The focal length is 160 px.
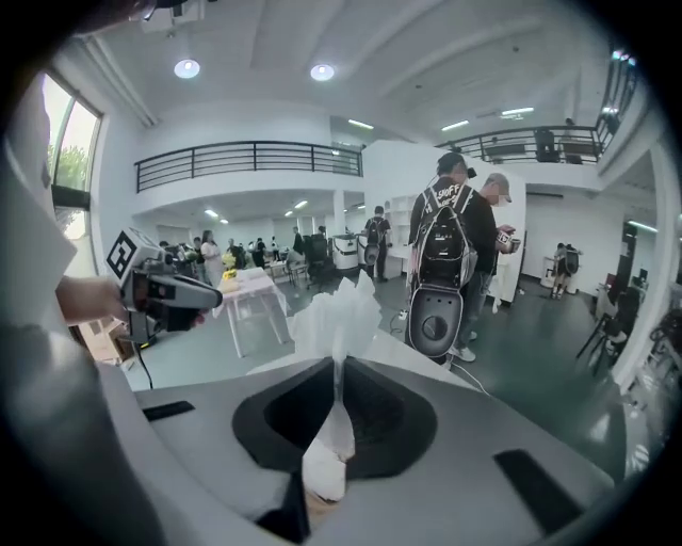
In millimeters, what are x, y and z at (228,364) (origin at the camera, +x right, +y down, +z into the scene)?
(-1232, 976, 1414)

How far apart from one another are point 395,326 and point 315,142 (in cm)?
471.3

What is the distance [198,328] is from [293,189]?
3435 millimetres

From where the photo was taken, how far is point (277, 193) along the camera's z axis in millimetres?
3610

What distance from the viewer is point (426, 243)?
846 millimetres

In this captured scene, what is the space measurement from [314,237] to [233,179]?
7.286 ft

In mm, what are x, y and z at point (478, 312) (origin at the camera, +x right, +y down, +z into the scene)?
(1206, 331, 1129)

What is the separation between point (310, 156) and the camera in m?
3.554

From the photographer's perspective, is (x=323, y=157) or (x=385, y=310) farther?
(x=323, y=157)

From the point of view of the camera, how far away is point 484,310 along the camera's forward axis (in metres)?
1.968

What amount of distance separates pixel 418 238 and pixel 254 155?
4075 millimetres

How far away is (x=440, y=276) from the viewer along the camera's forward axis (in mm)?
872

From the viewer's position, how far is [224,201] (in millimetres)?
3346

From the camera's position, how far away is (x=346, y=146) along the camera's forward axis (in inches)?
167.82

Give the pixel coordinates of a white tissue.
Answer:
(337, 310)

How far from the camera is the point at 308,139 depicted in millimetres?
3433

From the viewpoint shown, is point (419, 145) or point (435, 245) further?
point (419, 145)

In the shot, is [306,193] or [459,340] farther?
[306,193]
